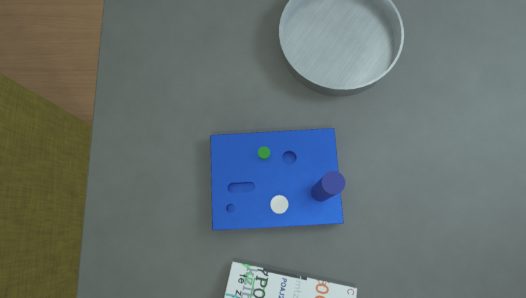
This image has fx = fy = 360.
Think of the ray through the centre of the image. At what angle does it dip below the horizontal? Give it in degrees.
78°

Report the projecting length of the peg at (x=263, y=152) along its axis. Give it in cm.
0.6 centimetres

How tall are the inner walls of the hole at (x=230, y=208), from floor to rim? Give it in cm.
0.9 centimetres

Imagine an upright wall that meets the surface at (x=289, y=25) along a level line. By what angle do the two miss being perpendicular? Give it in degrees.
0°

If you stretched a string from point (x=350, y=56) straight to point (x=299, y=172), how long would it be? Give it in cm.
12.5 centimetres

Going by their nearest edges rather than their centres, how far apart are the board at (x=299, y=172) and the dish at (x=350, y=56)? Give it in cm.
3.3 centimetres

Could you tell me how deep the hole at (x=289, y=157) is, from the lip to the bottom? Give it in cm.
1.0 centimetres

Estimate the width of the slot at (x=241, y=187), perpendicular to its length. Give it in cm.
0.9 centimetres

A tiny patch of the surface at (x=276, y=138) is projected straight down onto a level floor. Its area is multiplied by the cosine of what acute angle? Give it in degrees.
0°

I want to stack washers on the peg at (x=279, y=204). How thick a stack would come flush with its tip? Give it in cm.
1.0 centimetres

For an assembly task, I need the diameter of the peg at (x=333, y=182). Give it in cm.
1.6 centimetres

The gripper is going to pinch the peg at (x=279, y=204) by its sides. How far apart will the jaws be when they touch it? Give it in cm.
1.5 centimetres

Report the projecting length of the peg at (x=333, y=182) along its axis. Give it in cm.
6.8 centimetres

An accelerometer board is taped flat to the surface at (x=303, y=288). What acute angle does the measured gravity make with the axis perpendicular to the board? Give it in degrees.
12°

